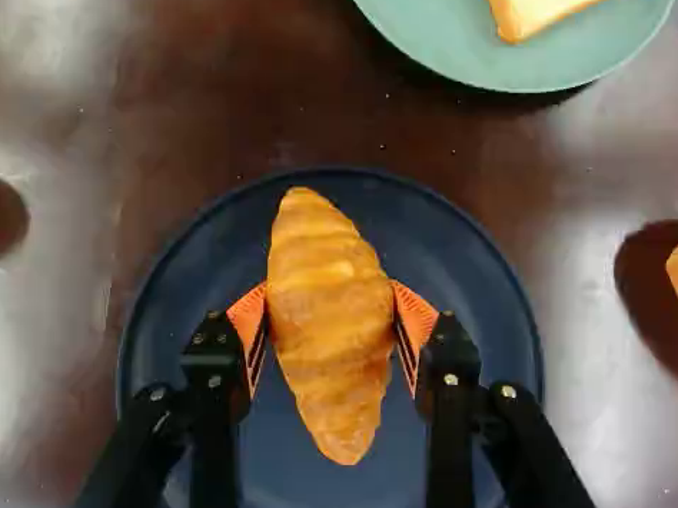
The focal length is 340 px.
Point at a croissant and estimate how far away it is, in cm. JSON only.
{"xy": [331, 324], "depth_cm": 15.7}
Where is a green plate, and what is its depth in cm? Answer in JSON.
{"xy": [396, 7], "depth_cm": 23.4}
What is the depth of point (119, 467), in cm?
9.7
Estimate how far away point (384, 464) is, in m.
0.22
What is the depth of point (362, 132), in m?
0.24
